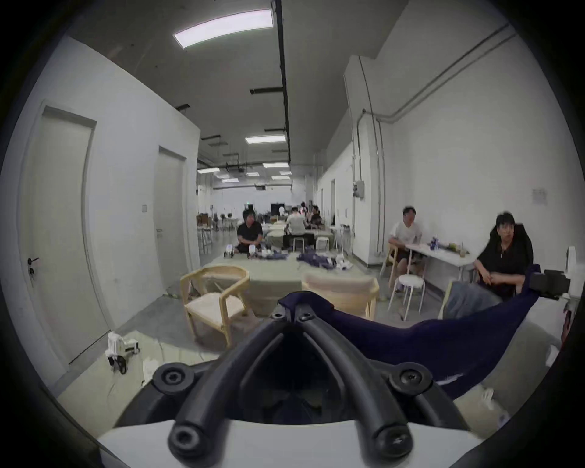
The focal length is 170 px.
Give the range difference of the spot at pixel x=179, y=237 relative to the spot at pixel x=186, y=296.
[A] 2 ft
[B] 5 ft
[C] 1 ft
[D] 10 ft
B
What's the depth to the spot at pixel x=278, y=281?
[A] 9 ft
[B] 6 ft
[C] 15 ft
B
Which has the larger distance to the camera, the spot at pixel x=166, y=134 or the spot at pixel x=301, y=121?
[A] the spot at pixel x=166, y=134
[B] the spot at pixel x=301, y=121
B
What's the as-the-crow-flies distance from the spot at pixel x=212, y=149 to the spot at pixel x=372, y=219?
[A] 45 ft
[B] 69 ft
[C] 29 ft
C
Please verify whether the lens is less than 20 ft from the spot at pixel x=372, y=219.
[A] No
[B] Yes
B
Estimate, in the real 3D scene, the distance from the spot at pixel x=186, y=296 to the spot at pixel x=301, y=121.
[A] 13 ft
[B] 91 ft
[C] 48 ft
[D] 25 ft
D
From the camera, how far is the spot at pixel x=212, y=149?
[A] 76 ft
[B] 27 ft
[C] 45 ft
B
